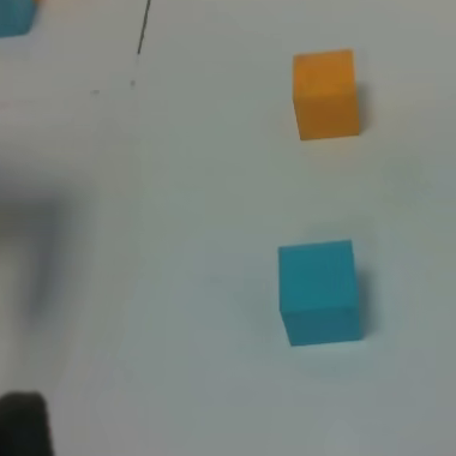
<question>Range to the orange block at [325, 101]?
[1] 868 mm
[2] 3073 mm
[3] 461 mm
[4] 1633 mm</question>
<answer>[3]</answer>
<question>Check whether the end effector's approach axis comes within 28 mm of the orange block at [325, 101].
[1] Yes
[2] No</question>
<answer>[2]</answer>
